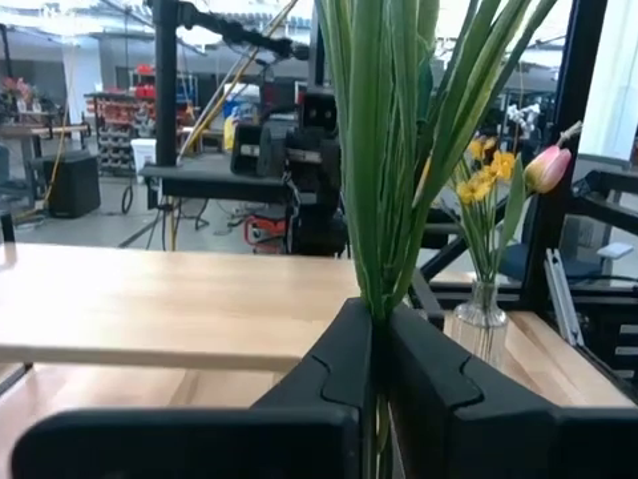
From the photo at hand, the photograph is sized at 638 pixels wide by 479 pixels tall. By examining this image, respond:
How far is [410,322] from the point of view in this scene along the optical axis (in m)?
0.090

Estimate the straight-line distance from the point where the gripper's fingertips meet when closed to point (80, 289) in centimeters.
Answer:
31.8

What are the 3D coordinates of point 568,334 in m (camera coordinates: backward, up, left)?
(-0.606, -0.138, -0.363)

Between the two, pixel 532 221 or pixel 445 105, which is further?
pixel 532 221

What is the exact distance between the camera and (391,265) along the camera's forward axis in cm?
10.1

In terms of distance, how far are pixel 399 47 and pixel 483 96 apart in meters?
0.024

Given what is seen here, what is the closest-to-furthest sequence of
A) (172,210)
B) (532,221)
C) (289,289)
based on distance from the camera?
1. (289,289)
2. (532,221)
3. (172,210)

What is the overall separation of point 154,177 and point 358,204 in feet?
3.466

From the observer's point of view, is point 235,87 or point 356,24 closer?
point 356,24

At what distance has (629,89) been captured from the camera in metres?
2.983

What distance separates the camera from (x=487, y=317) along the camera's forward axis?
473mm

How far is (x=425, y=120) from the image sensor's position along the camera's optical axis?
0.332ft

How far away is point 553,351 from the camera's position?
1.901 ft

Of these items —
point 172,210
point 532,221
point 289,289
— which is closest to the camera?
point 289,289

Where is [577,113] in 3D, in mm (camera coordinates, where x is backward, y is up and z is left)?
(-594, 179, -368)

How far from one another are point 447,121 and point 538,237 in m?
0.645

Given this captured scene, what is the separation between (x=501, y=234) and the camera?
0.444 m

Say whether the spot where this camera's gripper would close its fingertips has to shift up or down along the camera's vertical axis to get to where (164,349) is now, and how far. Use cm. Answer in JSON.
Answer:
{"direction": "down", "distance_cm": 4.7}

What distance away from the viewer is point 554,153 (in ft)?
1.360

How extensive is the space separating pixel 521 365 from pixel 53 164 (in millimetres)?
4473

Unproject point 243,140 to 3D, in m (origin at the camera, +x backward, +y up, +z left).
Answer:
(-0.514, 0.117, 0.088)

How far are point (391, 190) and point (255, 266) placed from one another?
335 millimetres

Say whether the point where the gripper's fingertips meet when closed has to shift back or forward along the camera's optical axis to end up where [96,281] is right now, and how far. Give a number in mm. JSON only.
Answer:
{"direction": "forward", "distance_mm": 258}

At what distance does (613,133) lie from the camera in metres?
3.064

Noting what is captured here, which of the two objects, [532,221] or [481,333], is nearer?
[481,333]

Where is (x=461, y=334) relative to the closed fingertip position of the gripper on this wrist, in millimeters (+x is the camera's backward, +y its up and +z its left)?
(-378, -89, -150)

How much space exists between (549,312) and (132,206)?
440.2cm
